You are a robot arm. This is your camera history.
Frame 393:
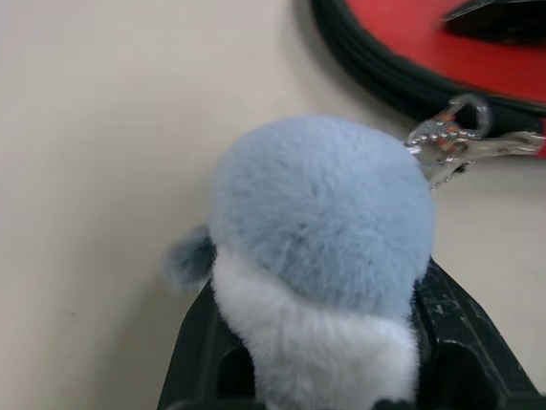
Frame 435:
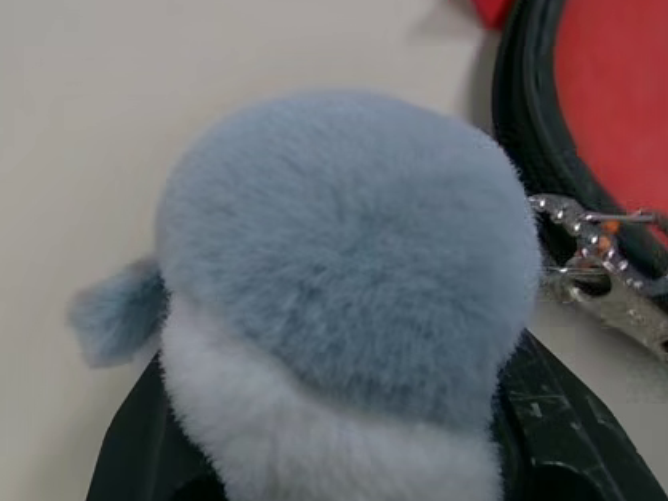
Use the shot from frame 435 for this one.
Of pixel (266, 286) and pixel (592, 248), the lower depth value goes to pixel (266, 286).
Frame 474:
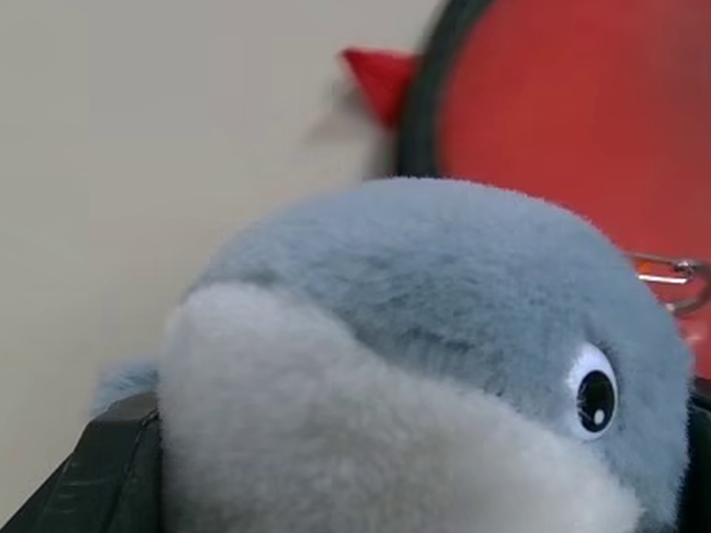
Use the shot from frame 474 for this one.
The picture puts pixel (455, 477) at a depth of seven centimetres.
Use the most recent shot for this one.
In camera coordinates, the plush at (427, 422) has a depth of seven centimetres.
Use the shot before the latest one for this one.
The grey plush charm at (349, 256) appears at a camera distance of seven centimetres.
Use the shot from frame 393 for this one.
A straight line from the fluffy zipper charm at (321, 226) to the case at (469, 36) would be thirteen centimetres long.
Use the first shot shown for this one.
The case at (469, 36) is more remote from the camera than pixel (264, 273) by eight centimetres.
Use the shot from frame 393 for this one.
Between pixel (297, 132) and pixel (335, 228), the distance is two centimetres.
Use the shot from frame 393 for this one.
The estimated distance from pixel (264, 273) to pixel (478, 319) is four centimetres.
